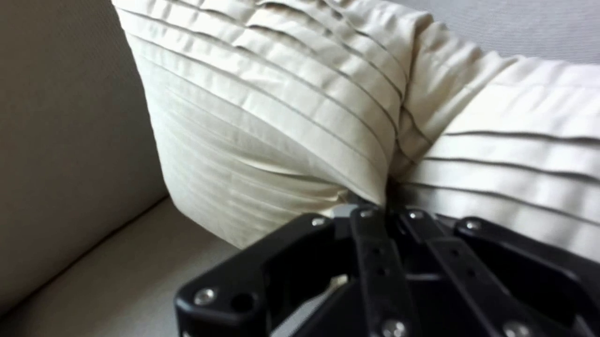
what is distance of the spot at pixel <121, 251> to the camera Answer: 0.522 meters
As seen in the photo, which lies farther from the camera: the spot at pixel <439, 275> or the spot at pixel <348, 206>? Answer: The spot at pixel <348, 206>
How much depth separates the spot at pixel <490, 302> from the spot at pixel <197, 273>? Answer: 0.371 meters
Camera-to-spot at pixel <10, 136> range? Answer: 0.359 meters
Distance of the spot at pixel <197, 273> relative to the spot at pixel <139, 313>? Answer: 0.102 meters
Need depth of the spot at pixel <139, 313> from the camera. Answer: 0.463 meters
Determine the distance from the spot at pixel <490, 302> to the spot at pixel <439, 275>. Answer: 0.017 meters
